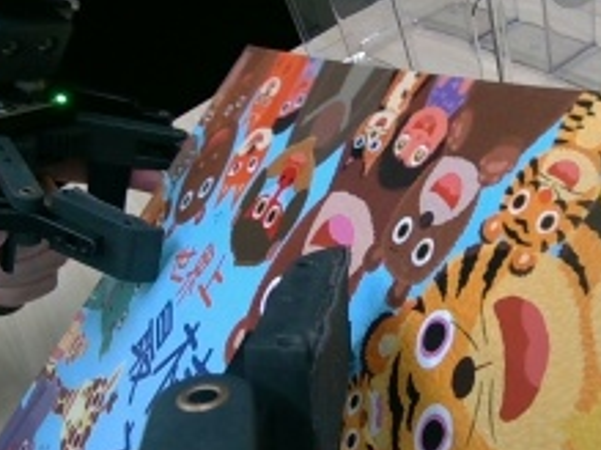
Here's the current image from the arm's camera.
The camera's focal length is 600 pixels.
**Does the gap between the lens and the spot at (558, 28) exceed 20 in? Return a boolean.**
false

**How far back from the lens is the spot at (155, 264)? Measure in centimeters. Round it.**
That's 23 cm.

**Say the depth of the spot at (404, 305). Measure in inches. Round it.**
It's roughly 4 in from the lens.

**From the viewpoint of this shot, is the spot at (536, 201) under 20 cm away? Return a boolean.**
true

